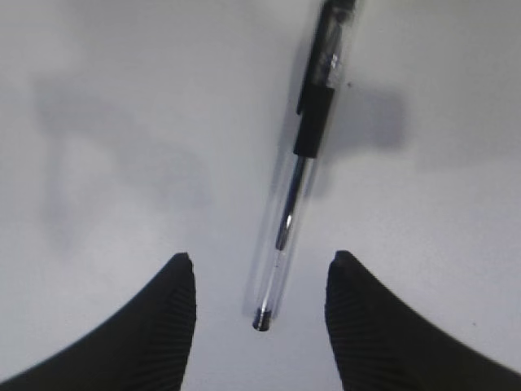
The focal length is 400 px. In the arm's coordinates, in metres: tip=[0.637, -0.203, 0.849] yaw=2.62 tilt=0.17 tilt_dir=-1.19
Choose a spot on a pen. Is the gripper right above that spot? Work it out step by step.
Pen: pixel (322, 79)
Spot straight below the gripper: (273, 195)
Gap right in the image: about 0.019 m
Gap up in the image: about 0.050 m
Image right, in the arm's axes = (cos(yaw), sin(yaw)) = (cos(2.62), sin(2.62)) = (-0.867, 0.498)
Image up, in the arm's axes = (-sin(yaw), cos(yaw)) = (-0.498, -0.867)
Move = gap right * image right + gap up * image up = 0.019 * (-0.867, 0.498) + 0.050 * (-0.498, -0.867) = (-0.041, -0.034) m
New position = tip + move = (0.637, -0.203) + (-0.041, -0.034) = (0.596, -0.237) m
Length of the move = sqrt((-0.041)^2 + (-0.034)^2) = 0.053 m
Lined up (within 0.02 m)? 0.053 >= 0.02, so no
